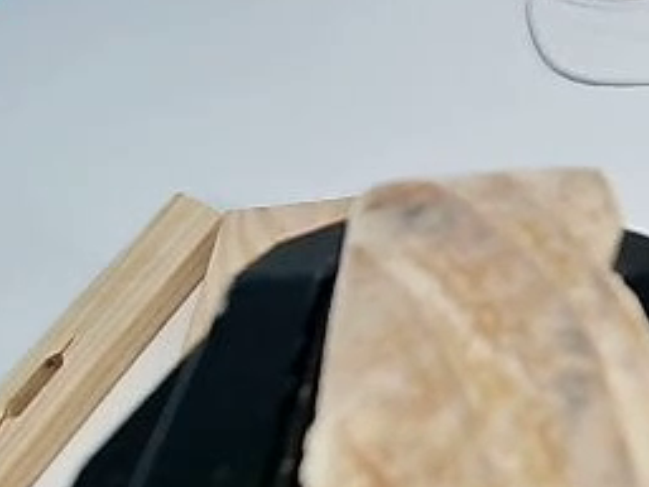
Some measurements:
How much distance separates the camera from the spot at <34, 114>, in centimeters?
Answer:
48.2 cm.
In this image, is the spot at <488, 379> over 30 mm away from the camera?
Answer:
Yes.
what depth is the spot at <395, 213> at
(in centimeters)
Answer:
Approximately 7.6 cm.
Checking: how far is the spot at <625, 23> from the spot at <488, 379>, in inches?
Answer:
13.0 in or so.
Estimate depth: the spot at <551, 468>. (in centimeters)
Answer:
5.9 cm from the camera.
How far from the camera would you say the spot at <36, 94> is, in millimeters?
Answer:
495 mm from the camera.
